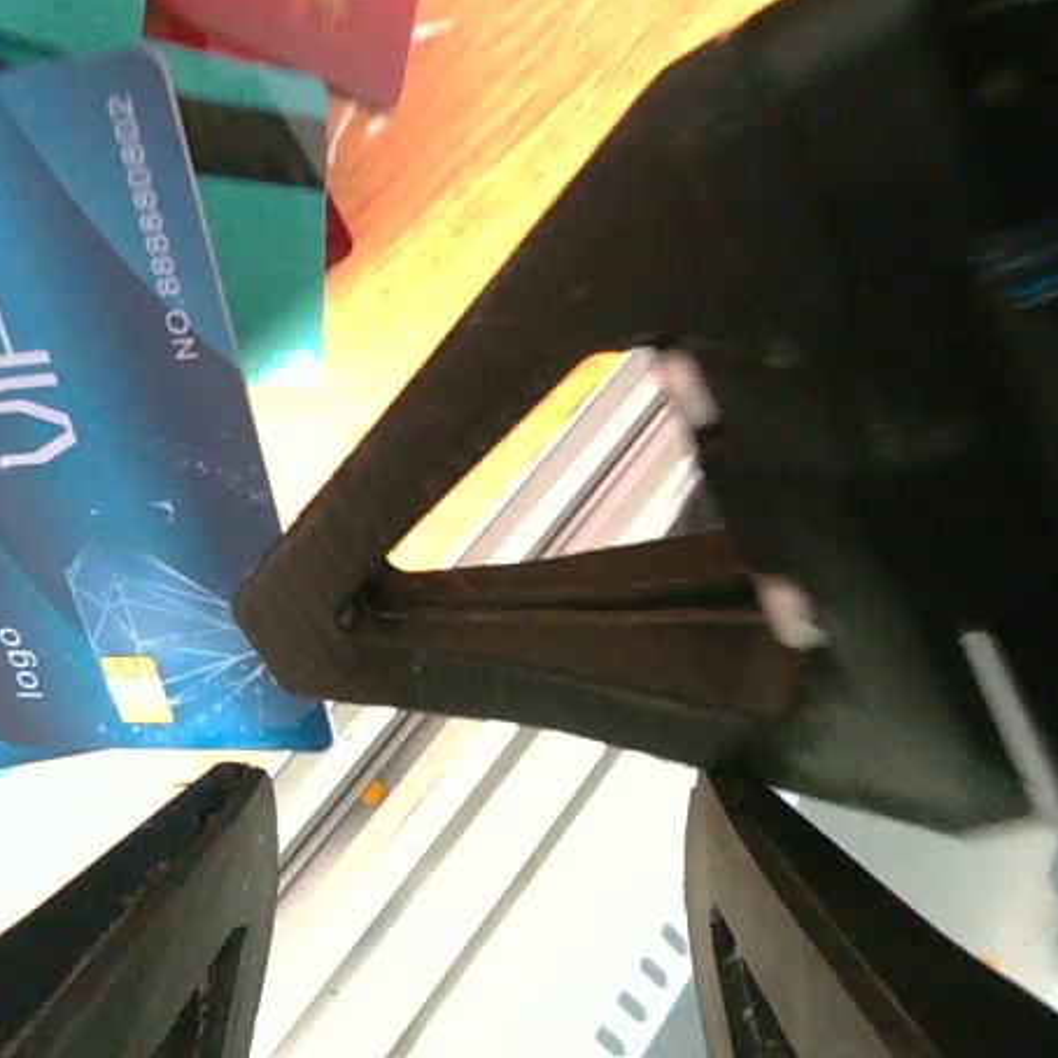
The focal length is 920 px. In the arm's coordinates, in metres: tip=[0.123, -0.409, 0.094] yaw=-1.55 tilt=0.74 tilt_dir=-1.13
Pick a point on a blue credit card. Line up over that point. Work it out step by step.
Blue credit card: pixel (19, 429)
Where the gripper would land: (179, 620)
Error right in the image ≈ -0.029 m
Error up in the image ≈ 0.038 m
Image right, in the arm's axes = (cos(yaw), sin(yaw)) = (cos(-1.55), sin(-1.55)) = (0.021, -1.000)
Image up, in the arm's axes = (-sin(yaw), cos(yaw)) = (1.000, 0.021)
Move = error right · image right + error up · image up = -0.029 · (0.021, -1.000) + 0.038 · (1.000, 0.021) = (0.037, 0.030) m
Target = tip + move = (0.123, -0.409) + (0.037, 0.030) = (0.160, -0.379) m
Distance to move = √(0.037² + 0.030²) = 0.048 m
Lined up already (within 0.02 m)? 0.048 ≥ 0.02, so no
